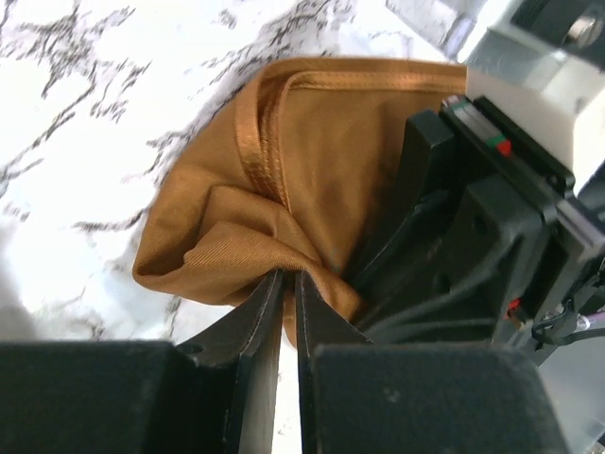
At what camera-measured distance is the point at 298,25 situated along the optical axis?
0.485 feet

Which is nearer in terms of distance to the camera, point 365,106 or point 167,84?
point 167,84

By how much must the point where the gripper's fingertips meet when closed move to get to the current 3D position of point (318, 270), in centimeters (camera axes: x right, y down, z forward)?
(1.2, -0.2, 1.2)

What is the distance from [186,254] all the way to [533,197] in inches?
4.74

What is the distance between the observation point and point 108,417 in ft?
0.099

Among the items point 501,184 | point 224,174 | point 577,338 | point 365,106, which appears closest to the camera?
point 501,184

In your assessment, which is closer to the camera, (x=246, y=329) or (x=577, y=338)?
(x=246, y=329)

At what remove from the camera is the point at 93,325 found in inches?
5.97

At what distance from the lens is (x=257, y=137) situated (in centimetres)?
14.8

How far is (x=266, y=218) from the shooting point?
157 millimetres

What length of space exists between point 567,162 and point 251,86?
0.110 m

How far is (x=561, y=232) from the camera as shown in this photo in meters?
0.111

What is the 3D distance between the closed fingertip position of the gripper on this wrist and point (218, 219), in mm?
38

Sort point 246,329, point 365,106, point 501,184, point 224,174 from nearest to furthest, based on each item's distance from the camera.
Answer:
point 246,329 → point 501,184 → point 224,174 → point 365,106

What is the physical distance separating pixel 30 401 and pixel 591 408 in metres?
0.710

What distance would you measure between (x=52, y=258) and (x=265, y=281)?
0.263 feet

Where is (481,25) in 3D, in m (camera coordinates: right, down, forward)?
(0.039, -0.045, 0.081)

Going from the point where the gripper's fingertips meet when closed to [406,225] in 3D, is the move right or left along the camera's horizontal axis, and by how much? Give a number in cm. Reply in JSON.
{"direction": "right", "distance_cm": 5.0}

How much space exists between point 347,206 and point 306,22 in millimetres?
86

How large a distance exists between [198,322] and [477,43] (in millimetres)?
154

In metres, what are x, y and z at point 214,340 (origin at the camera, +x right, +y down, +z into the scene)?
(-0.019, 0.023, 0.079)

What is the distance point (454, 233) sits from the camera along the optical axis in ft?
0.428

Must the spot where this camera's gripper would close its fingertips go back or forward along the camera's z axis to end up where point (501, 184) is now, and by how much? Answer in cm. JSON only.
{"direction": "back", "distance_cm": 3.3}

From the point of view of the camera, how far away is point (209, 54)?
0.136 metres

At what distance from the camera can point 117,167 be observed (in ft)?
0.443

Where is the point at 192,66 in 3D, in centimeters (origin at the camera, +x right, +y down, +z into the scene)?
(-4.1, -6.0, 13.5)

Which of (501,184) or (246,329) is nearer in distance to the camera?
(246,329)
